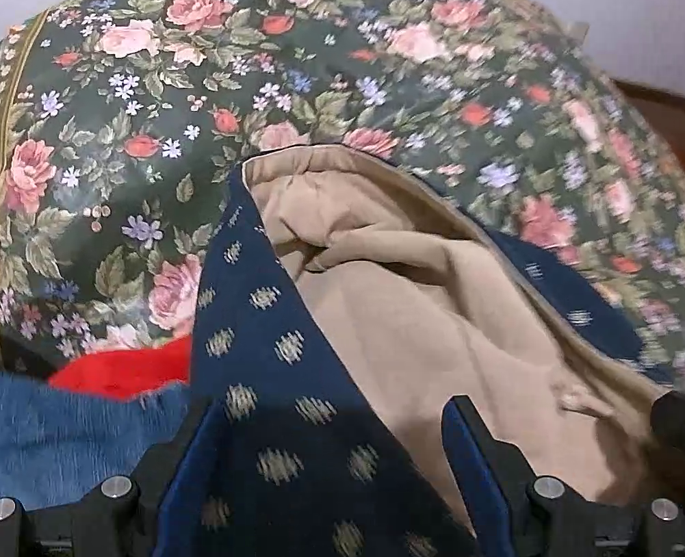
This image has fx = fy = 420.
Input: Looking at this photo, is the spot at x=502, y=406 or the spot at x=35, y=18 farther from where the picture was taken?
Output: The spot at x=35, y=18.
Input: Looking at this photo, is the spot at x=640, y=176 or the spot at x=173, y=510 farther from where the picture was taken?
Output: The spot at x=640, y=176.
Input: Looking at this photo, is the spot at x=677, y=231 or the spot at x=328, y=164 farther from where the picture was taken?
Output: The spot at x=677, y=231.
